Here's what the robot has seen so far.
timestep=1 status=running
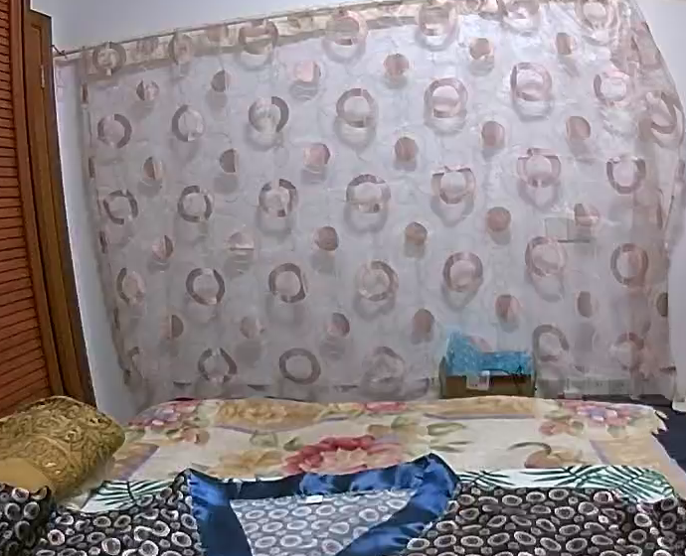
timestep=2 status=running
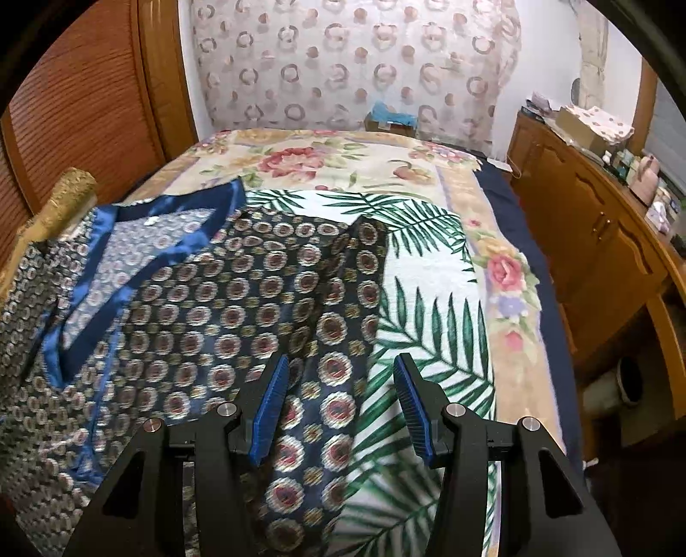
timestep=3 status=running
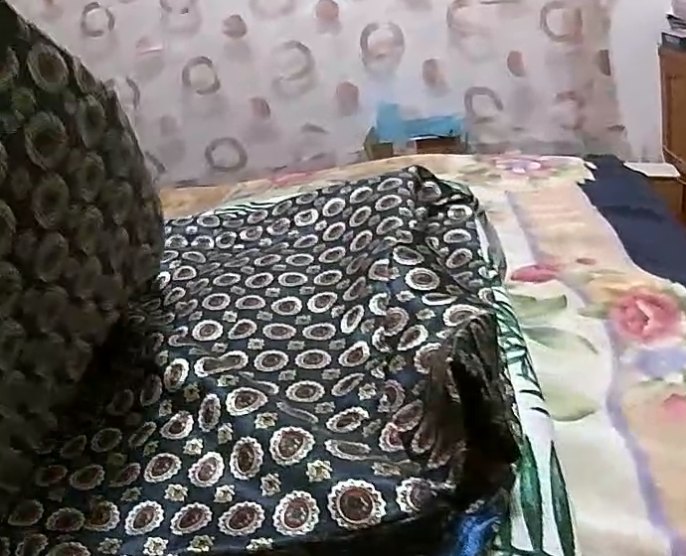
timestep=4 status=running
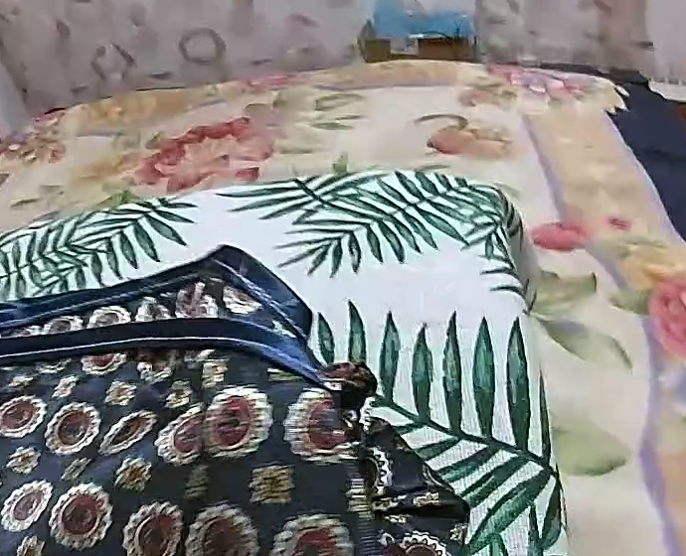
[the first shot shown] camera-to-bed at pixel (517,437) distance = 1.3 metres
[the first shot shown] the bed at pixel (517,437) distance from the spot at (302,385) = 1.1 metres
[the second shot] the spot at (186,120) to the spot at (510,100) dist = 1.9 metres
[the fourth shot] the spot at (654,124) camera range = 1.0 metres
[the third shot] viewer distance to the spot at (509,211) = 1.1 metres
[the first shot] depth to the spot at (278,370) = 2.3 metres
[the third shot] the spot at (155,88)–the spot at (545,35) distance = 1.4 metres
